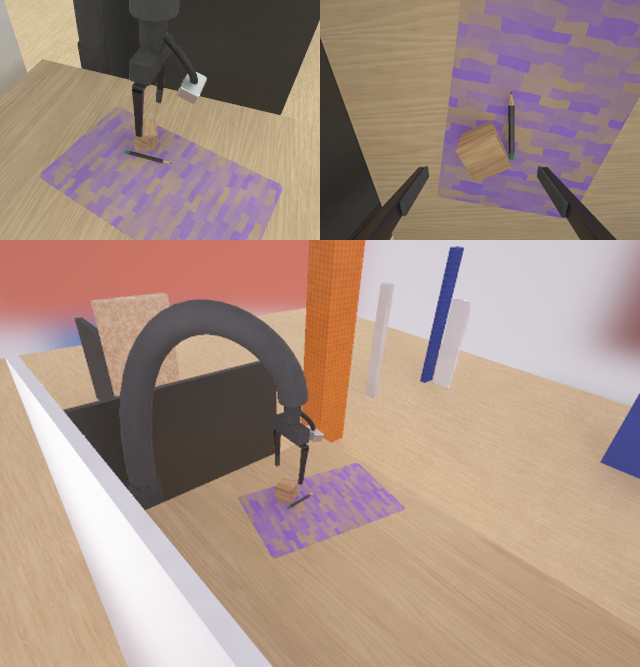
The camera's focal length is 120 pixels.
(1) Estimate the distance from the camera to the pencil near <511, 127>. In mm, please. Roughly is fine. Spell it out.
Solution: one hundred seventy-six millimetres
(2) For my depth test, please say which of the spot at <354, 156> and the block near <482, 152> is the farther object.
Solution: the spot at <354, 156>
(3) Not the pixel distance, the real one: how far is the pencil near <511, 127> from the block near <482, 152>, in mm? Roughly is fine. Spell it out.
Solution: sixty-one millimetres
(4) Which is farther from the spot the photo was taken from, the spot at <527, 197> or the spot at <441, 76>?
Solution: the spot at <527, 197>
